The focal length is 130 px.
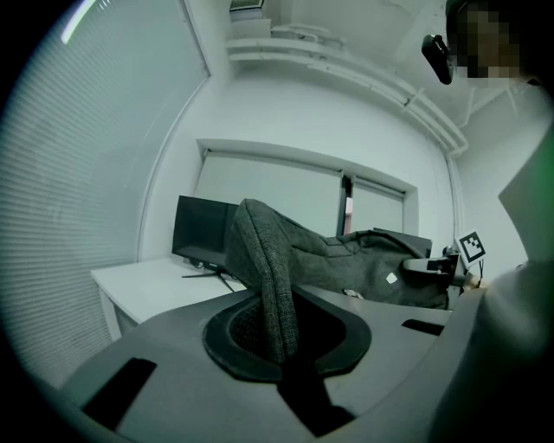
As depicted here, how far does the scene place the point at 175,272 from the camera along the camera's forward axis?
62.8 centimetres

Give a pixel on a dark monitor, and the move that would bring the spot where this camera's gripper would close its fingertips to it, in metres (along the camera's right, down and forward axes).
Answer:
(201, 229), offset (-0.446, -0.004, 0.562)

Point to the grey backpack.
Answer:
(363, 264)

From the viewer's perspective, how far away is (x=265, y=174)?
1.062m

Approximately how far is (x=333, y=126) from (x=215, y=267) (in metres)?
1.497

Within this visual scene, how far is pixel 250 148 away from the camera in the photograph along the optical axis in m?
1.007

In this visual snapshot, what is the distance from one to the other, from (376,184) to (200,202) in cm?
150.9

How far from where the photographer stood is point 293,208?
104.0 centimetres

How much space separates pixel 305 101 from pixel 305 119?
0.295 metres

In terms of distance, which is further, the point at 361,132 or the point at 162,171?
the point at 361,132

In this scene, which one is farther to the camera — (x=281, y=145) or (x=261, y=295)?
(x=281, y=145)

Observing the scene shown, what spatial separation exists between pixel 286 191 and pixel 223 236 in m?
0.615

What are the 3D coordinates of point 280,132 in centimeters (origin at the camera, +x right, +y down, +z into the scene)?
(1.5, -71.9, 94.5)

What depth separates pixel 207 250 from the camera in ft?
2.202

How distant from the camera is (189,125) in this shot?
0.777 m

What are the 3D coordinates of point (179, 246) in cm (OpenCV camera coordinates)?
(-59.8, 15.2, 67.0)

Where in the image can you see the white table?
(148,286)

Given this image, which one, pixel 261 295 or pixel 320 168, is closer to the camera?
pixel 261 295

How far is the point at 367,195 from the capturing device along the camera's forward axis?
3.706 feet

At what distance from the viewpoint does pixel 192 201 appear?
673mm
